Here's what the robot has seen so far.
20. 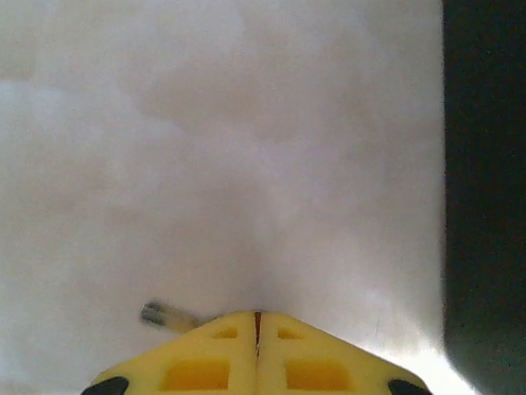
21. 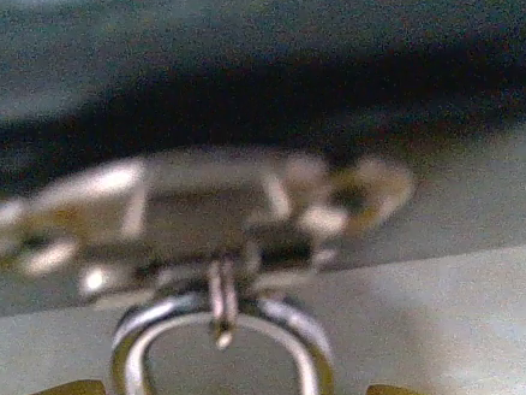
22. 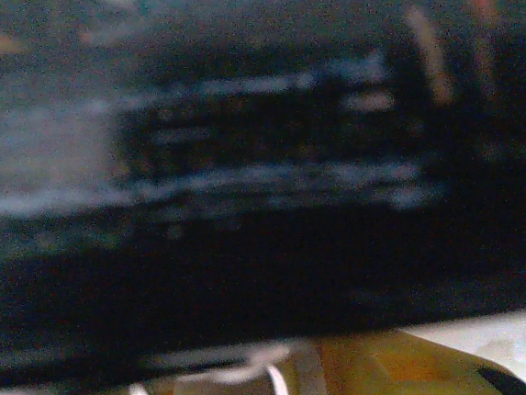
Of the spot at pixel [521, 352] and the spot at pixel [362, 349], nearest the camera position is the spot at pixel [362, 349].
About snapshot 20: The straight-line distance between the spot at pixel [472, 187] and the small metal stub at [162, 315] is 7 centimetres.
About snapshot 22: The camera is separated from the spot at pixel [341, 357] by 8 centimetres.
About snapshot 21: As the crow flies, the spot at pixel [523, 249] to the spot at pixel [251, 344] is 6 centimetres.
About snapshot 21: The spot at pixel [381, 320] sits 10 centimetres from the camera.
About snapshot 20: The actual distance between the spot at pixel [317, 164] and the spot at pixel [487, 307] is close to 5 centimetres.
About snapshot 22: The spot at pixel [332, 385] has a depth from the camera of 8 centimetres.
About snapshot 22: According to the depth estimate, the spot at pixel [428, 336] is 10 centimetres from the camera.
